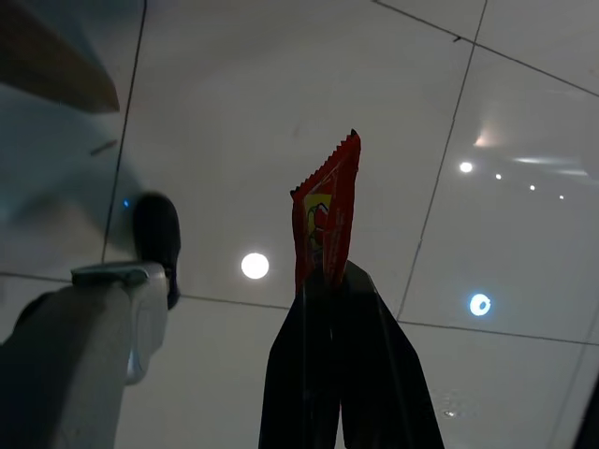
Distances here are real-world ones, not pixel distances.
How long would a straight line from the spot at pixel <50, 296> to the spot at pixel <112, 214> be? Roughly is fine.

35 centimetres

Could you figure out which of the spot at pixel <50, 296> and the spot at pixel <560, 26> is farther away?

the spot at pixel <560, 26>

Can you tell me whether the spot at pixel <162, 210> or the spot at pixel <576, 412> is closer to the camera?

the spot at pixel <162, 210>

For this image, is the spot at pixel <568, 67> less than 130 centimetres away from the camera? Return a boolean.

true

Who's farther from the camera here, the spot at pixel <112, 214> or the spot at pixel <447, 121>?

the spot at pixel <447, 121>

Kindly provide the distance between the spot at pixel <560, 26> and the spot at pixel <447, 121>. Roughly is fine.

35 centimetres

